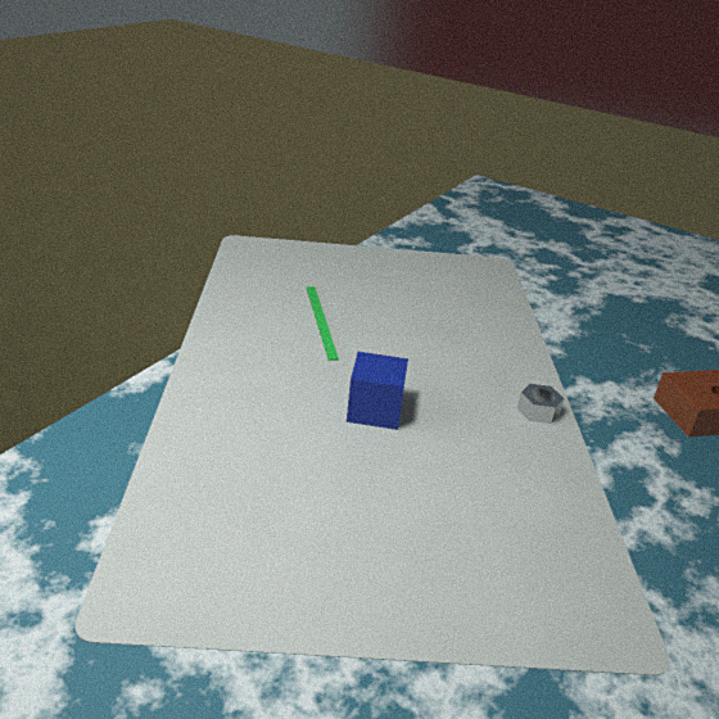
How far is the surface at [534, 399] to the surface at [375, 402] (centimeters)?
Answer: about 16.7 cm
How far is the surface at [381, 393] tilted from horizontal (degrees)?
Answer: about 90 degrees
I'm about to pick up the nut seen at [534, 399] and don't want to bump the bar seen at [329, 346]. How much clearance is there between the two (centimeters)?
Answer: about 19.8 cm
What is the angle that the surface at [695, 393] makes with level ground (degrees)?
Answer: about 1 degree
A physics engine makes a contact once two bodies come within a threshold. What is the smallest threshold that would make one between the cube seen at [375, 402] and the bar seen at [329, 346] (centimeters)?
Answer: about 6.2 cm
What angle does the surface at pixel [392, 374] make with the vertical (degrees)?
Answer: about 90 degrees
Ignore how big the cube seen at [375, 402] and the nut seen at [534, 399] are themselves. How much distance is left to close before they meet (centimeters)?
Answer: about 11.9 cm
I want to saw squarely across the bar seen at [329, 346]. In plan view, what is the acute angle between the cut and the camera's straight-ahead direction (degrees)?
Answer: about 78 degrees
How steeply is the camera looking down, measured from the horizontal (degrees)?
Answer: about 32 degrees
